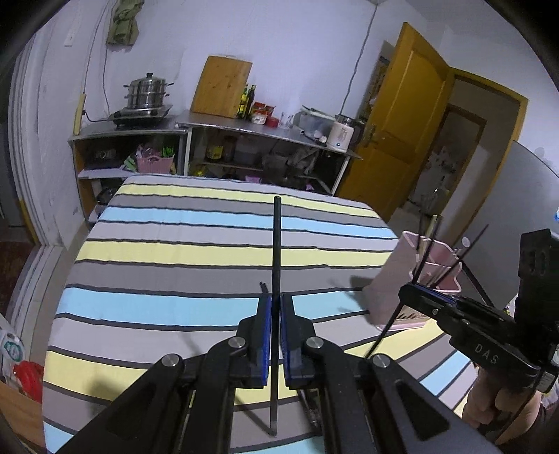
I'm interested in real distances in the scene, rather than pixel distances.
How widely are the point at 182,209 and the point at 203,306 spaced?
229 mm

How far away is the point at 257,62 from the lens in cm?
108.5

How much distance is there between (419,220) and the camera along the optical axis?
301.7cm

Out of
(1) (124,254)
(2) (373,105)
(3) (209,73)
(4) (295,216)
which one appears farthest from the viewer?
(2) (373,105)

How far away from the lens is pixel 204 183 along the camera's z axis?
0.51 m

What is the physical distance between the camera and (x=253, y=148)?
1423mm

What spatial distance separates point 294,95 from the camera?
4.330 feet

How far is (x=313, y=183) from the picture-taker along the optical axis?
66.33 inches

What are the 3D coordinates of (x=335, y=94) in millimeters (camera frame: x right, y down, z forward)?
(472, -1204, 1364)

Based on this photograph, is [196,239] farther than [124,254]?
Yes

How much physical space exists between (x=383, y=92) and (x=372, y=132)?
1.094ft

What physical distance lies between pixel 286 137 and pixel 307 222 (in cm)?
83.2

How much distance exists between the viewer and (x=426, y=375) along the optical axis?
9.75 inches

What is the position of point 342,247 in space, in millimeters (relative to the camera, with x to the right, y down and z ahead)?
(145, 8, 461)

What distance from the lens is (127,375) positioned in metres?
0.16

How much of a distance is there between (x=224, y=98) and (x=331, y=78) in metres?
0.84

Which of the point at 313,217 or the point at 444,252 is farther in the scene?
the point at 313,217

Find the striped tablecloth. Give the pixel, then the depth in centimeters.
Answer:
(174, 251), 31.9 centimeters
